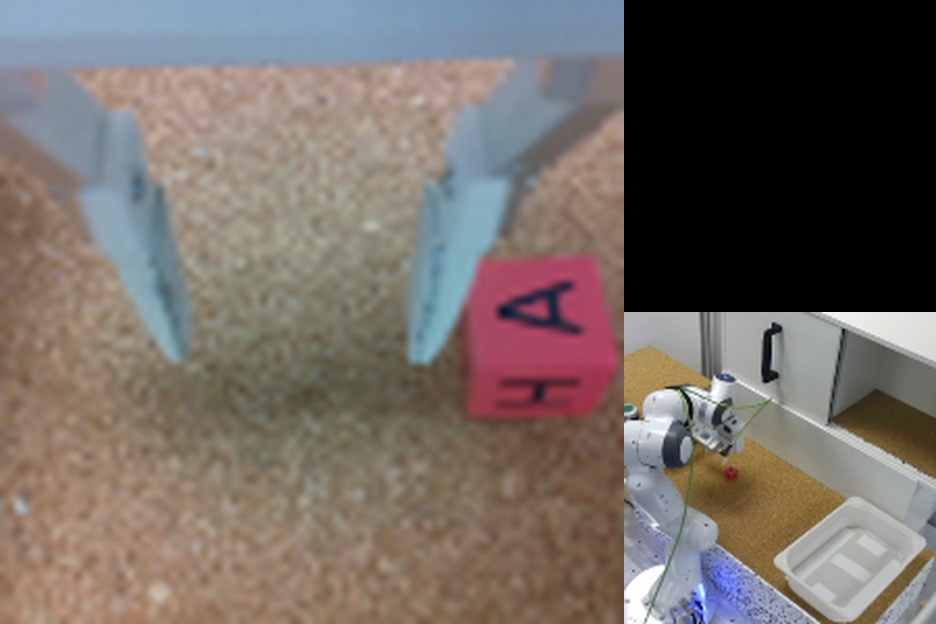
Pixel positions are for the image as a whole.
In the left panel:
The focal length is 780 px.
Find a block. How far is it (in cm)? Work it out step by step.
Position in the image: (546, 344)
Opposite edges: (542, 264), (542, 412)
Apparent size = 412 - 264 = 148 px
Actual size ~ 4.2 cm
Distance from the camera = focal length * actual size / apparent size = 780 * 4.2 / 148 = 22.1 cm
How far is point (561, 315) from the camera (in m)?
0.21
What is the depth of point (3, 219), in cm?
28.5
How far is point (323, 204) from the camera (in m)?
0.28
